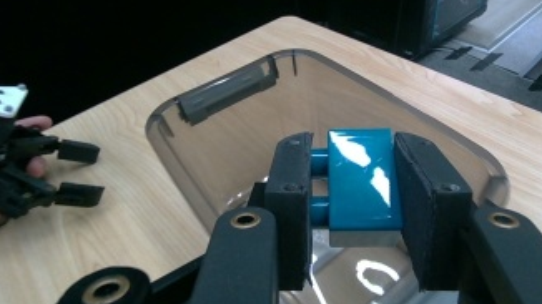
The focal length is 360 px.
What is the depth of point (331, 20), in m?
1.68
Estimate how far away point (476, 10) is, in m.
1.83
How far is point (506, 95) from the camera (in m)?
1.47
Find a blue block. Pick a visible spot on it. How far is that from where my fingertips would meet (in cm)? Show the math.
Where the fingertips would meet: pixel (351, 162), depth ≈ 11.2 cm
Blue block: pixel (364, 201), depth ≈ 9.2 cm
Forward = object depth - fingertip depth = 9.2 - 11.2 = -2.0 cm
Right of the fingertips ≈ 0.2 cm
Down from the fingertips ≈ 0.9 cm
Distance = sqrt(forward^2 + right^2 + down^2) = sqrt((-2.0)^2 + 0.2^2 + 0.9^2) = 2.2 cm
